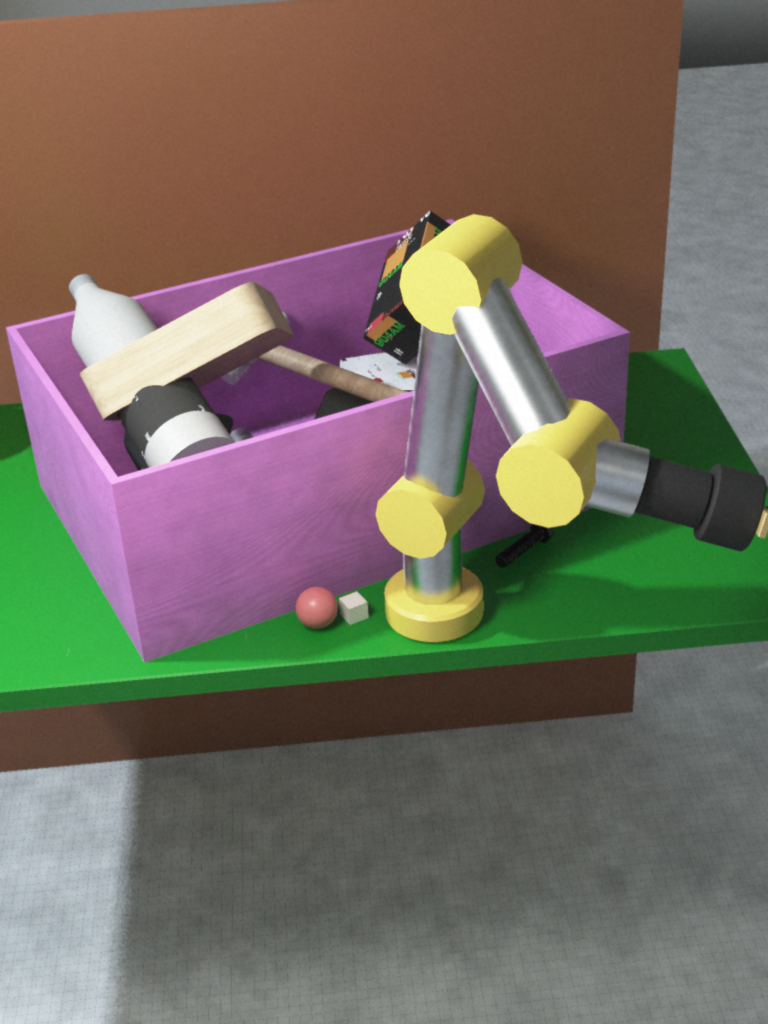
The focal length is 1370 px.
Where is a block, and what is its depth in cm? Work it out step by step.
Position in the image: (353, 608)
Edges: (340, 613), (367, 602)
Size in the image = sqrt((367 - 340)**2 + (613 - 602)**2) = 29 px
Real size ~ 3.3 cm
Distance from the camera = focal length * real size / size in the image = 1370 * 3.3 / 29 = 155.9 cm
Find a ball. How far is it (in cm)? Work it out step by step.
Position in the image: (316, 607)
Edges: (296, 608), (337, 608)
Size in the image = 337 - 296 = 41 px
Real size ~ 4.3 cm
Distance from the camera = focal length * real size / size in the image = 1370 * 4.3 / 41 = 143.7 cm
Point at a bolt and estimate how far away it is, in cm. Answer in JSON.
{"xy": [524, 544], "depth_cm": 154.2}
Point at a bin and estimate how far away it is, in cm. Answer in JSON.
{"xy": [191, 348], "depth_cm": 140.8}
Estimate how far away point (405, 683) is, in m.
2.474
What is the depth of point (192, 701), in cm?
245.4
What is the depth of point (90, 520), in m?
1.471
